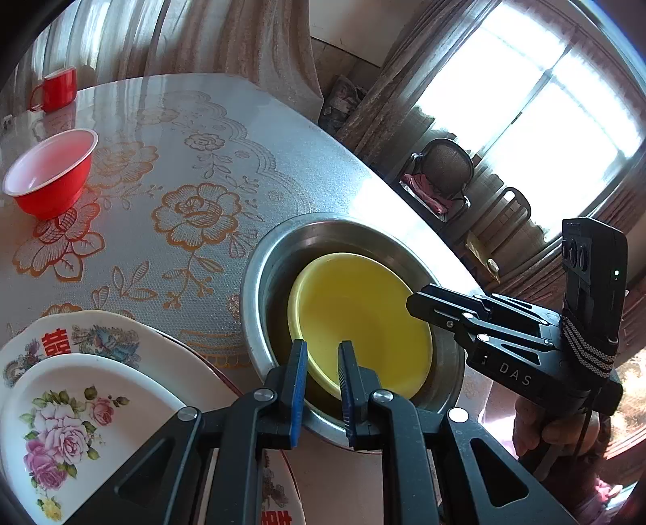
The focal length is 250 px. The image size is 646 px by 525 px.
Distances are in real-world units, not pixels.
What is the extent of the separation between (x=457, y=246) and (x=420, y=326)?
6.097ft

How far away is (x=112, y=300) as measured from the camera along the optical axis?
13.2 cm

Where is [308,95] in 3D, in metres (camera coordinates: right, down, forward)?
(-0.096, -1.432, 1.497)

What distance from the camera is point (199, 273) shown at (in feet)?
0.580

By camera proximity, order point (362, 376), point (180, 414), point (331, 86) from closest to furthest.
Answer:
point (180, 414), point (362, 376), point (331, 86)

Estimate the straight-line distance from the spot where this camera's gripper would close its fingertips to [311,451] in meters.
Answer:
0.080

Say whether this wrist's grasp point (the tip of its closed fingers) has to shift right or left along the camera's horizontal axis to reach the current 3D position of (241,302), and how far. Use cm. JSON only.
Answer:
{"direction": "left", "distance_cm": 3.8}

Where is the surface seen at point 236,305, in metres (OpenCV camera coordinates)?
(-0.063, 0.017, 0.177)

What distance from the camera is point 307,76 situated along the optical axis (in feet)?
4.533

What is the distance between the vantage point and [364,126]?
195.6 cm

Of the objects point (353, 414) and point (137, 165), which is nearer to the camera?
point (353, 414)

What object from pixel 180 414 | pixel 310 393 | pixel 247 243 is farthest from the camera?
pixel 247 243

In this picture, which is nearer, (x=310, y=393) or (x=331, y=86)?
(x=310, y=393)

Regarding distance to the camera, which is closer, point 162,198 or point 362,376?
point 362,376

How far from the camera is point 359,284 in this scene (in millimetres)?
184

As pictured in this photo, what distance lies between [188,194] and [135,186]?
0.064 m

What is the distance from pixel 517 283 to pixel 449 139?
4.324 feet

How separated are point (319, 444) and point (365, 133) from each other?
242.2cm

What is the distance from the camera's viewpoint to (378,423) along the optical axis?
69 millimetres

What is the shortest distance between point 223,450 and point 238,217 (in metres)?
0.212

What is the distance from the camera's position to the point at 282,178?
11.35 inches

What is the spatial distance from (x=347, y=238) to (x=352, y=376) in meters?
0.128

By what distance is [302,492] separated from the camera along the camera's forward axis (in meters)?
0.120

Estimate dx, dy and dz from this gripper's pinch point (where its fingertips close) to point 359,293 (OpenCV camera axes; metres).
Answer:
(0.029, -0.027, 0.054)

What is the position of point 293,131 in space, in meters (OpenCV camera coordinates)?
(-0.051, -0.275, 0.388)

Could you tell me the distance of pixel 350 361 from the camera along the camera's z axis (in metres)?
0.099

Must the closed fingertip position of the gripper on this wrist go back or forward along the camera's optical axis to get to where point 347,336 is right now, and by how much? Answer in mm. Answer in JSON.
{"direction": "forward", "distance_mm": 43}
